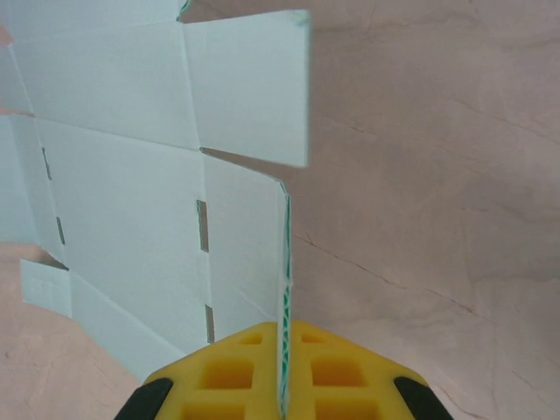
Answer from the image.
Give me the depth of the surface at (238,140). Round it. Reply in plain English.
About 10 cm.

Give me the depth of the surface at (286,137). Round it. Reply in plain English.
About 9 cm.

Give me the depth of the surface at (66,202). Round it. Reply in plain English.
About 20 cm.

Give me the depth of the surface at (475,285). Round it. Reply in plain English.
About 19 cm.

Give me the depth of the surface at (535,284). Round it. Reply in plain English.
About 19 cm.

Give me the depth of the surface at (360,330). Round it. Reply in plain English.
About 20 cm.

What's the camera's distance to the surface at (275,268)? Round it. Reply in plain English.
Estimated at 10 cm.

